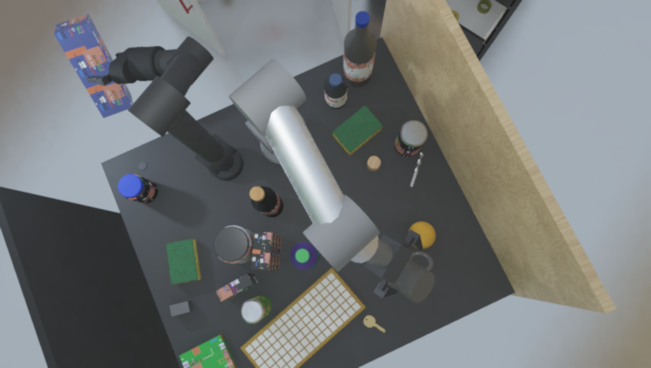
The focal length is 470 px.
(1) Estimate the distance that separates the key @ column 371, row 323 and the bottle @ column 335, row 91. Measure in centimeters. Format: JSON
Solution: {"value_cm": 58.2}
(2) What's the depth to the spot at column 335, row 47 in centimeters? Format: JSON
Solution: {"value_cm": 217.0}
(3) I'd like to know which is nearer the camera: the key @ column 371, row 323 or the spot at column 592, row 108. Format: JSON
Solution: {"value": "key @ column 371, row 323"}
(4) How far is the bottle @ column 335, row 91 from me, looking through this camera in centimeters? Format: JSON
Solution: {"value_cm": 115.8}
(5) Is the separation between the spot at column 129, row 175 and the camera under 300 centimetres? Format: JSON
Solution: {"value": true}
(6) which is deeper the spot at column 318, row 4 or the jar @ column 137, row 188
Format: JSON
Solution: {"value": "spot at column 318, row 4"}
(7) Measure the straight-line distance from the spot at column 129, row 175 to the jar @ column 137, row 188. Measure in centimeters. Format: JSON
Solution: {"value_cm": 4.1}
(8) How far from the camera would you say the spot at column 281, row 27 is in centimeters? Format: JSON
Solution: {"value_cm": 219.4}
